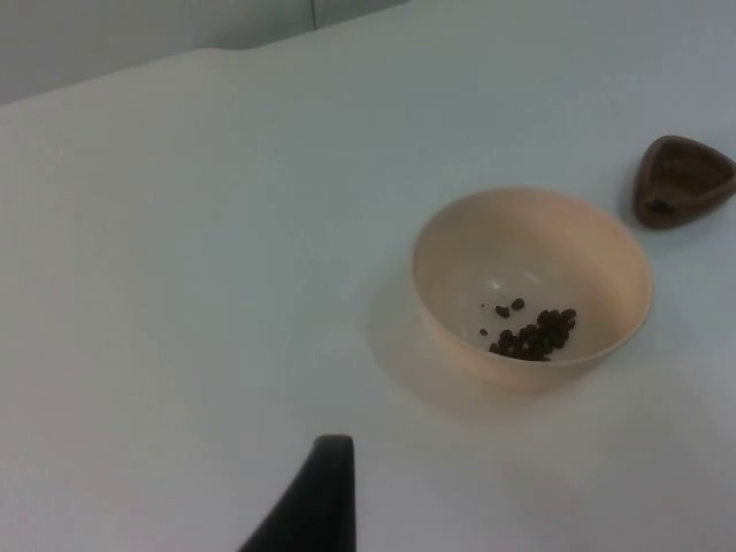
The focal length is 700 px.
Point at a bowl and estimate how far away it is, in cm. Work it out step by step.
Position in the image: (545, 247)
Endpoints: (430, 326), (633, 237)
Size in the image = sqrt((633 - 430)**2 + (326 - 237)**2) = 222 px
Physical size ~ 14.2 cm
Depth = focal length * physical size / size in the image = 700 * 14.2 / 222 = 44.8 cm
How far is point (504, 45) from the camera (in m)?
0.716
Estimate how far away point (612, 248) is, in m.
0.455
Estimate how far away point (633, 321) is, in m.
0.420
